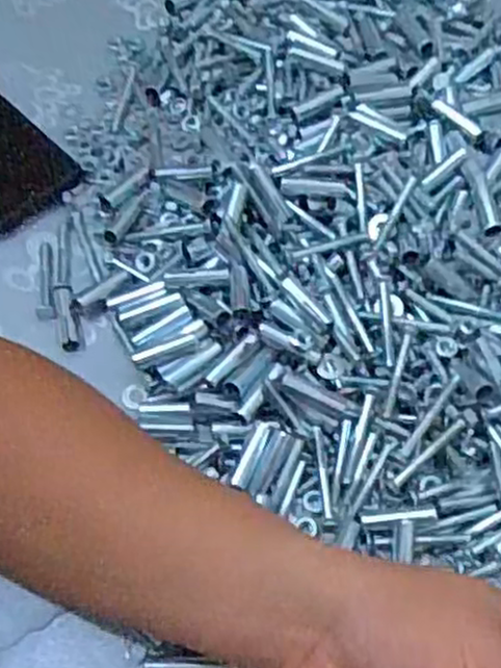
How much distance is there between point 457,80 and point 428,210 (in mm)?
129

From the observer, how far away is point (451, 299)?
47.3 cm

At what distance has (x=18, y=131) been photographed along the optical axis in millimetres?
551

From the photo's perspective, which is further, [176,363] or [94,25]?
[94,25]

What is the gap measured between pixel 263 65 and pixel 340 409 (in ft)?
0.873

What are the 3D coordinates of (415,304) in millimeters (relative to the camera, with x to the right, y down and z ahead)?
(97, -17, 468)

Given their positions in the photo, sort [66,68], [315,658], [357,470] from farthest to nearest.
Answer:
[66,68] → [357,470] → [315,658]

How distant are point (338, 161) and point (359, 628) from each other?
306mm

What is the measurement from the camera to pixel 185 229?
19.49 inches

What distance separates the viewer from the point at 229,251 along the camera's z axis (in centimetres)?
47.5

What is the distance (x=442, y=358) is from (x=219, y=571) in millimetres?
202

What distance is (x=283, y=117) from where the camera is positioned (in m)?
0.546

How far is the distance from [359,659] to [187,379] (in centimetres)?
20.3

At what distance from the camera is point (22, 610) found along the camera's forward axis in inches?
15.31

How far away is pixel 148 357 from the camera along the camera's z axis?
45.5 centimetres

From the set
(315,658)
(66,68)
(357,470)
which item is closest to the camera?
(315,658)

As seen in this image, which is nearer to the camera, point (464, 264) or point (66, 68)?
point (464, 264)

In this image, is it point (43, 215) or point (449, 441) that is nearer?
point (449, 441)

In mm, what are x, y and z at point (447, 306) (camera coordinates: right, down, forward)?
(115, -15, 467)

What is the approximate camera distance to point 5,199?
529mm

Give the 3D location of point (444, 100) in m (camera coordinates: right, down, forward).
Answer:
(0.128, -0.153, 0.540)

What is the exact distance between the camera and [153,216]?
509 millimetres

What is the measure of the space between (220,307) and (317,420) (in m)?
0.091
